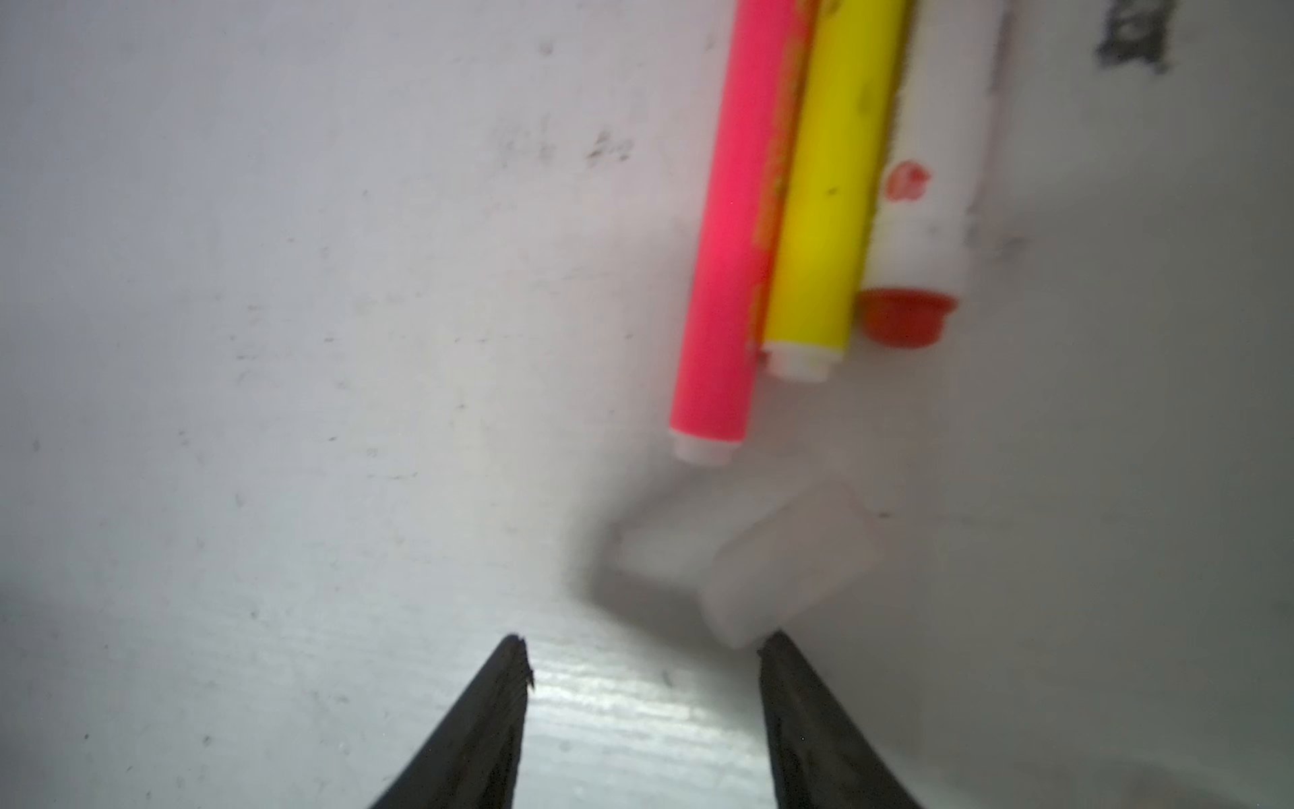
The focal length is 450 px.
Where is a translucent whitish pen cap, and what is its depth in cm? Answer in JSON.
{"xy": [811, 546], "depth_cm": 9.5}
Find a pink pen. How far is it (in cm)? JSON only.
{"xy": [716, 355], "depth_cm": 8.7}
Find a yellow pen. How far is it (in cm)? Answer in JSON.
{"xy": [856, 52], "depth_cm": 7.9}
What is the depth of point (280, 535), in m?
0.138
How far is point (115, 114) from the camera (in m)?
0.159
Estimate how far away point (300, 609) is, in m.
0.136
